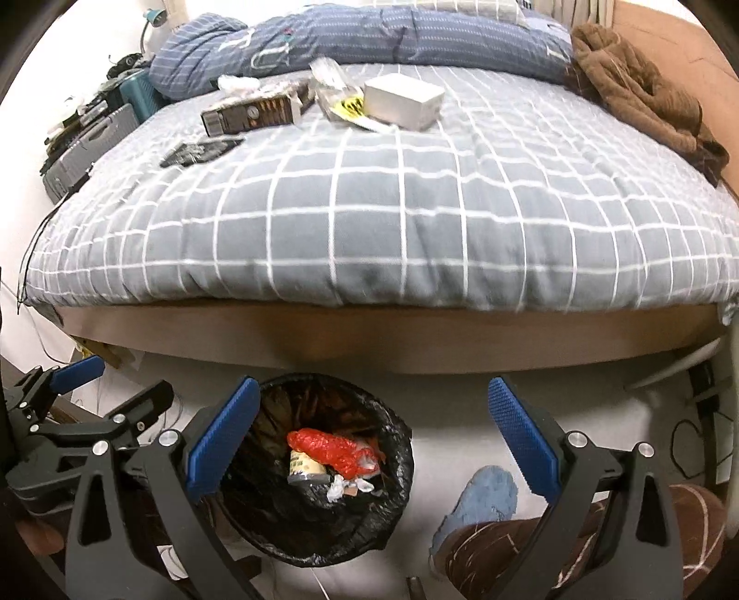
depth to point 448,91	14.7 inches
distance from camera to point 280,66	26.2 inches
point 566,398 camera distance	21.9 inches
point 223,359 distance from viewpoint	15.7 inches
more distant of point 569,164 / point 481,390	point 481,390
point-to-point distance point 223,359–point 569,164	21.2 inches
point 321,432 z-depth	19.8 inches
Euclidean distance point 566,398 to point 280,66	50.8 inches
